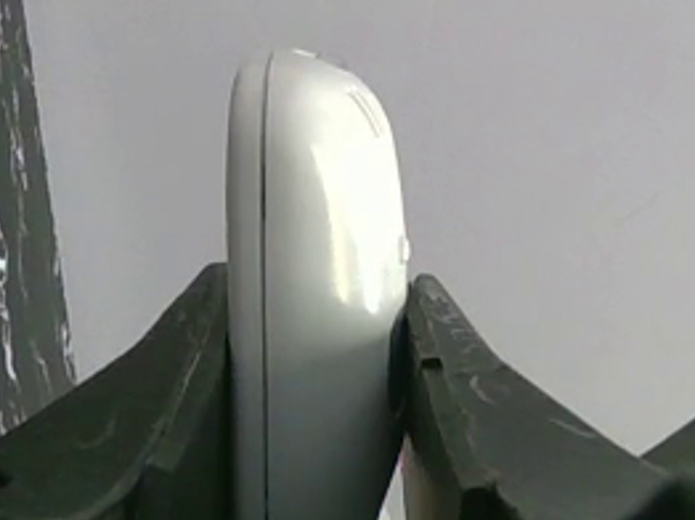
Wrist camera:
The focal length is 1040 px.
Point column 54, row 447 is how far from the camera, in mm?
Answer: 82 mm.
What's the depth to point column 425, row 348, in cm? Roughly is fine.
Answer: 11 cm.
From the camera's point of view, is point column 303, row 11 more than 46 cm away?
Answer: Yes.
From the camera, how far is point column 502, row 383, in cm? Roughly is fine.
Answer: 10 cm.
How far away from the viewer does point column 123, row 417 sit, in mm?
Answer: 89 mm.
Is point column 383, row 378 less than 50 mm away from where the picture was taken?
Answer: No.
